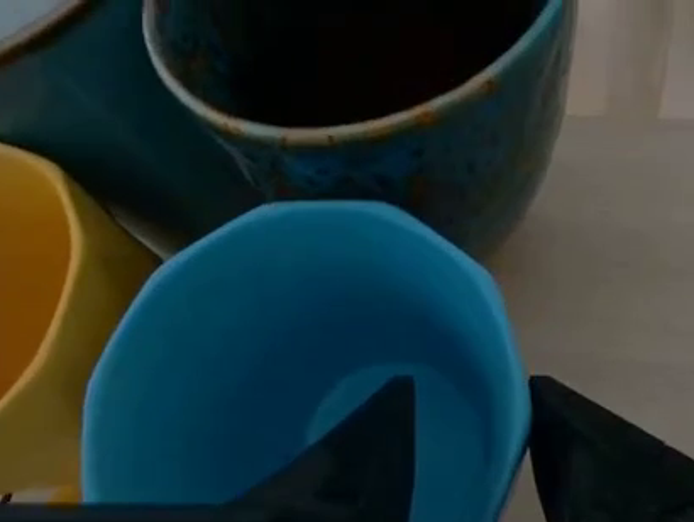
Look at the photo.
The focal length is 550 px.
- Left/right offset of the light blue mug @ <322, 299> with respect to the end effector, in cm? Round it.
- 4 cm left
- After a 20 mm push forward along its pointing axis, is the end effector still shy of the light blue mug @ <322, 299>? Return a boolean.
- True
